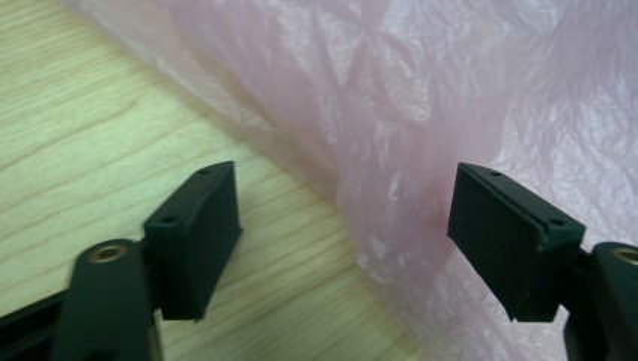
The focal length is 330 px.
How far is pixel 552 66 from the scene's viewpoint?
0.427 ft

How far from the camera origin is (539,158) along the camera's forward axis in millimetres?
119

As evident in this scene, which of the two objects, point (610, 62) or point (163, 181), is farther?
point (610, 62)

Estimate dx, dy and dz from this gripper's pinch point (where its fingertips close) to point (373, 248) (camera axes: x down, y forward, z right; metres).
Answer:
(0.014, -0.009, 0.008)

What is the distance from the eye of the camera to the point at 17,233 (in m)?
0.099

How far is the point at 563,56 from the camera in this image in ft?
0.432

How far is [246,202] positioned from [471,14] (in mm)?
118

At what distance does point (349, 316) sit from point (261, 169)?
5.5 cm

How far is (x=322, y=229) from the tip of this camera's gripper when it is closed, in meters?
0.014

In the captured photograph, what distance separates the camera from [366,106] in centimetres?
11.6

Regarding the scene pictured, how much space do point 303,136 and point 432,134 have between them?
1.80 inches

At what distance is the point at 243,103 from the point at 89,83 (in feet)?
0.175

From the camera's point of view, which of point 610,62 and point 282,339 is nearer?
point 282,339

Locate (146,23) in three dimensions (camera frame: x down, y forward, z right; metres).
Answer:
(-0.059, 0.120, -0.064)

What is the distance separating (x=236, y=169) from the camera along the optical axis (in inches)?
4.31

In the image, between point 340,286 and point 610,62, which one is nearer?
point 340,286

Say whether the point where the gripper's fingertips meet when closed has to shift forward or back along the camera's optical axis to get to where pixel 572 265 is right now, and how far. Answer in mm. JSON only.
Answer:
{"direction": "back", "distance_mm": 48}

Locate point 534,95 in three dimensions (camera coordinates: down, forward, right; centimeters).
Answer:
(-3.3, 12.6, 8.4)

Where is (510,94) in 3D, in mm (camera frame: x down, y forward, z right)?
(-34, 125, 74)

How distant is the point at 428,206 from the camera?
99 mm

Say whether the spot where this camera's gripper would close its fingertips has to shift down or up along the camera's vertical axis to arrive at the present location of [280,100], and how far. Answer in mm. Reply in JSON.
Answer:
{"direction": "up", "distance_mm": 36}

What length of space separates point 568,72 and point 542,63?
1.1 cm

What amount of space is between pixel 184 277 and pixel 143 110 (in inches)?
2.85

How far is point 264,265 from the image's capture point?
102mm

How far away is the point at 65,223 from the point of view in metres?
0.100
